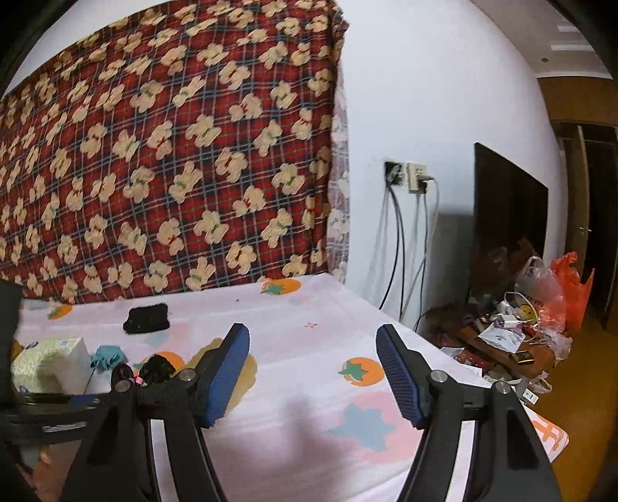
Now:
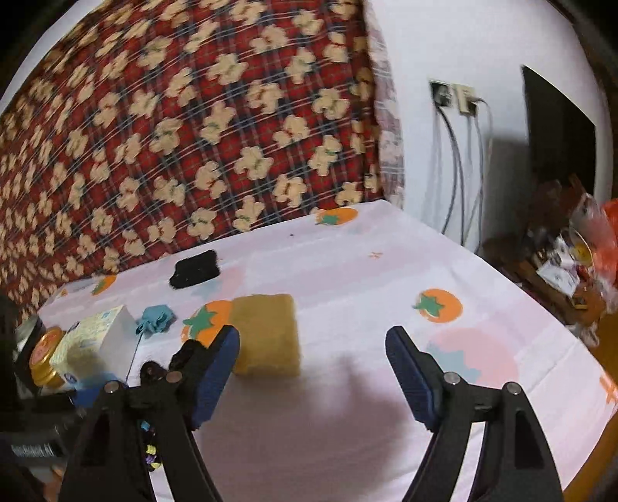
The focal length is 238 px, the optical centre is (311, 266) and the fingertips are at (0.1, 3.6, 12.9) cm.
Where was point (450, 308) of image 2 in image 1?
[373, 373]
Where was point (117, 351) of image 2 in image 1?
[72, 380]
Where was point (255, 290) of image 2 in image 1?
[199, 348]
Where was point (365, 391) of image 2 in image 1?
[309, 432]
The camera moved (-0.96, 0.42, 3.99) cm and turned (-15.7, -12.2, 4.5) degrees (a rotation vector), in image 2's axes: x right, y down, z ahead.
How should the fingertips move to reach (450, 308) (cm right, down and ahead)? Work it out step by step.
Same point in image 1: (373, 373)
Lens distortion: too large to triangulate
Estimated depth ≈ 21.0 cm
Right of the camera ≈ 14.1 cm
Down from the camera ≈ 4.3 cm
Offset = (right, down, depth) − fingertips = (14.1, 4.3, 21.0) − (0.1, 3.6, 12.9) = (14.0, 0.7, 8.1) cm
Between the fingers? no
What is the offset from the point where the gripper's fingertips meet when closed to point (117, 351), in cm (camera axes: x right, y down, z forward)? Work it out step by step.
Same point in image 1: (72, 380)
Lens distortion: too large to triangulate
Estimated depth ≈ 18.9 cm
Right of the camera ≈ -22.0 cm
Down from the camera ≈ 9.6 cm
Offset = (right, down, depth) − fingertips = (-22.0, 9.6, 18.9) − (0.1, 3.6, 12.9) = (-22.1, 6.0, 6.0) cm
Between the fingers? no
